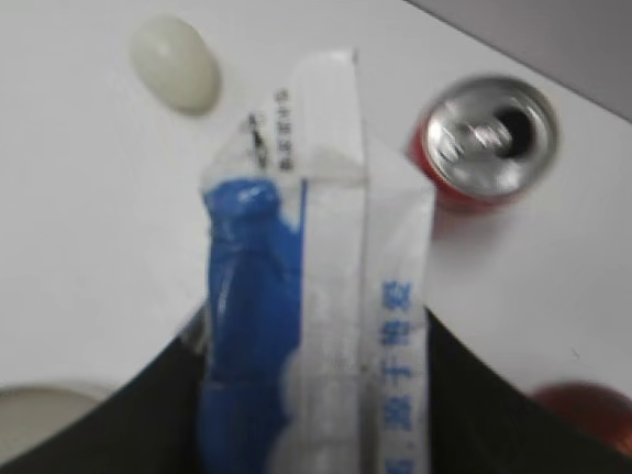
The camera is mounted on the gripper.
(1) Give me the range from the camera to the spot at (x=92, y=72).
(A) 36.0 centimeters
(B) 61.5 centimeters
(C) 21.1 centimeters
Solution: A
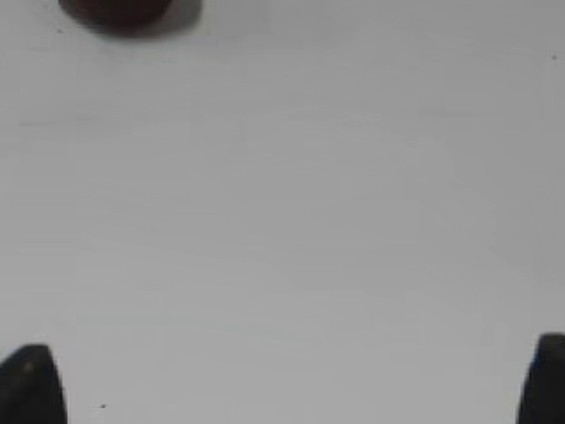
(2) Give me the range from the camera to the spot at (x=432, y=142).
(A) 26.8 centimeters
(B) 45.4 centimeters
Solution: B
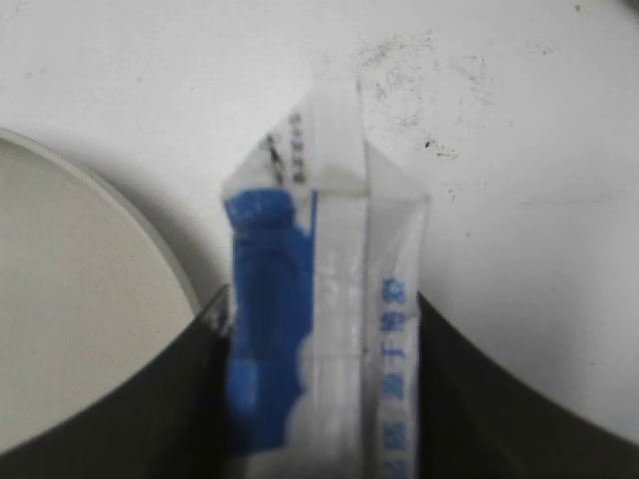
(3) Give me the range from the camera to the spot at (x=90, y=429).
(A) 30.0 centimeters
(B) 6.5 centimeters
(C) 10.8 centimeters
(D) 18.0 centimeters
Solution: B
